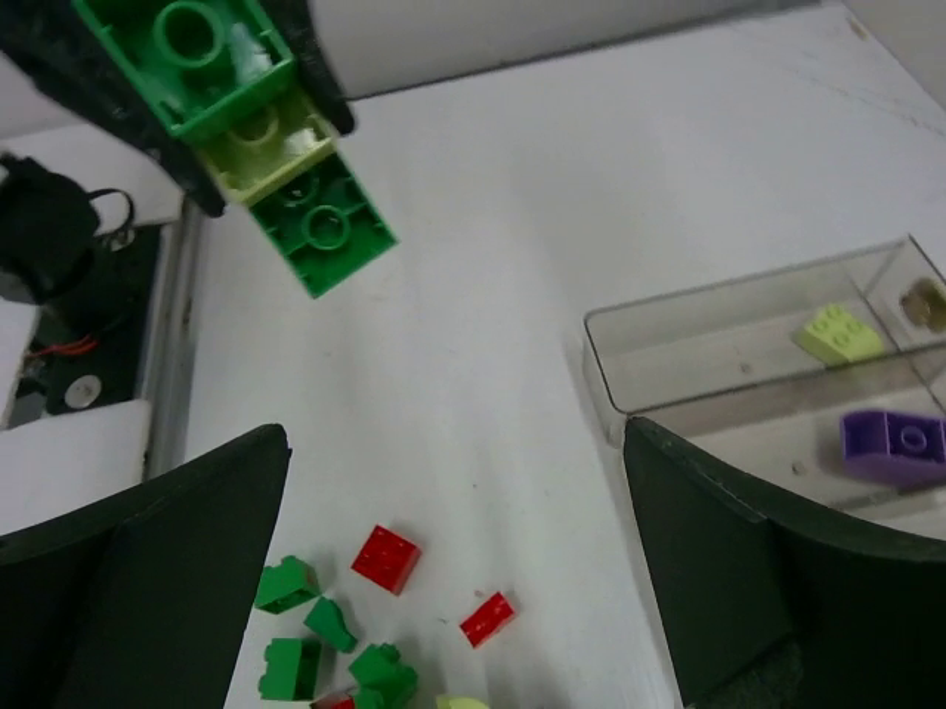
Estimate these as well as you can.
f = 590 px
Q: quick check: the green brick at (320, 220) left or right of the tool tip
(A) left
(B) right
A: (A) left
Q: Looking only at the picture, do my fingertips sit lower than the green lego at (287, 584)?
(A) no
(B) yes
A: (A) no
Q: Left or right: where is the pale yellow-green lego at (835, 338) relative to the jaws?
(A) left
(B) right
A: (B) right
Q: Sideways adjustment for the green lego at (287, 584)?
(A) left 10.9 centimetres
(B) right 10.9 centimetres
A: (A) left 10.9 centimetres
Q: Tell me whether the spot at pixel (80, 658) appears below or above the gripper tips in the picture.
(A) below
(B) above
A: (A) below
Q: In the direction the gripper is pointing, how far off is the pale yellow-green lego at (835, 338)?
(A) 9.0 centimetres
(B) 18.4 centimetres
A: (B) 18.4 centimetres
